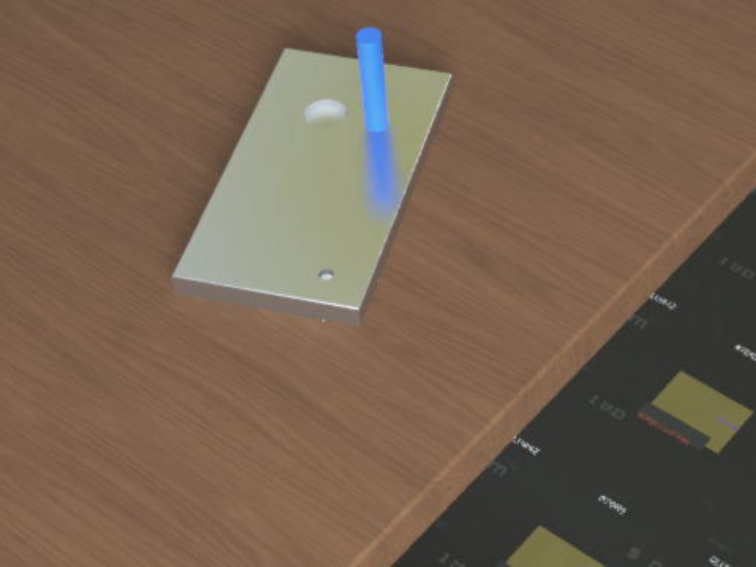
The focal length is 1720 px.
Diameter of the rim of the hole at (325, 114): 0.023 metres
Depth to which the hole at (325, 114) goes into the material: 0.005 metres
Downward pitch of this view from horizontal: 48 degrees
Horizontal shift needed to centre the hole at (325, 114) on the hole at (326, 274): 0.118 metres
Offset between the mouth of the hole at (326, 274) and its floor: 0.004 metres
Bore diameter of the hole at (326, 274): 0.007 metres
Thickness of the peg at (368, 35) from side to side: 0.013 metres
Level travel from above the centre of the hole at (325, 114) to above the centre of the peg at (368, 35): 0.029 metres
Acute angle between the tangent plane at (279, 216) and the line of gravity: 90 degrees
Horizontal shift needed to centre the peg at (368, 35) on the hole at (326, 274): 0.111 metres
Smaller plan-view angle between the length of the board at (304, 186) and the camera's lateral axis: 74 degrees
